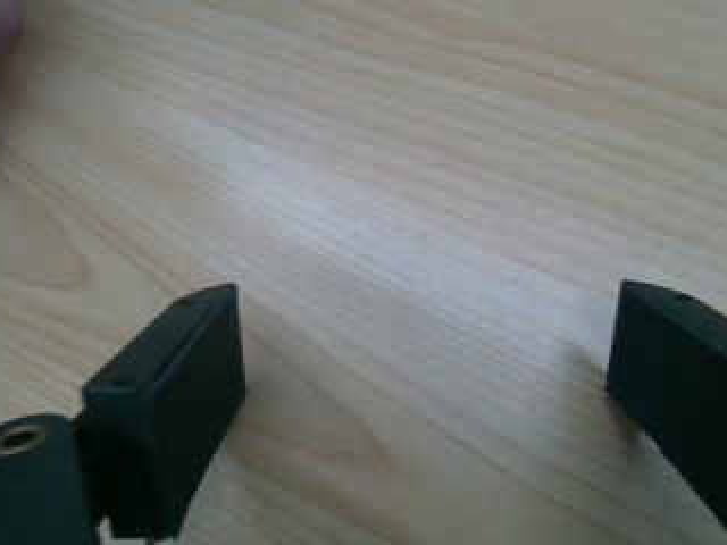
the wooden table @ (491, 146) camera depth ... 5.3 in.
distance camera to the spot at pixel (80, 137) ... 5.6 in.
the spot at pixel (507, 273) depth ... 4.5 in.
